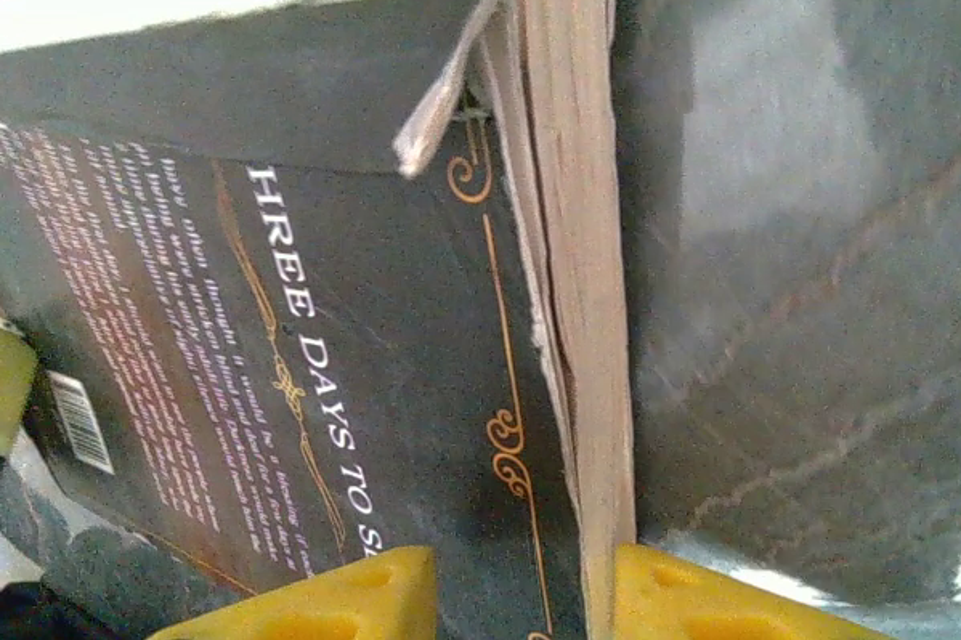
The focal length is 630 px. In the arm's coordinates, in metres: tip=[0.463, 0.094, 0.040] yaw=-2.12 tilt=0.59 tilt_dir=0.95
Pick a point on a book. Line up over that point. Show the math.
Book: pixel (321, 281)
Where the gripper would land: (559, 534)
Error right in the image ≈ -0.047 m
Error up in the image ≈ 0.035 m
Image right, in the arm's axes = (cos(yaw), sin(yaw)) = (cos(-2.12), sin(-2.12)) = (-0.522, -0.853)
Image up, in the arm's axes = (-sin(yaw), cos(yaw)) = (0.853, -0.522)
Move = error right * image right + error up * image up = -0.047 * (-0.522, -0.853) + 0.035 * (0.853, -0.522) = (0.054, 0.022) m
Goal = tip + move = (0.463, 0.094) + (0.054, 0.022) = (0.517, 0.116) m
Length of the move = sqrt(0.054^2 + 0.022^2) = 0.058 m
Lined up before the move (within 0.02 m)? 0.058 >= 0.02, so no
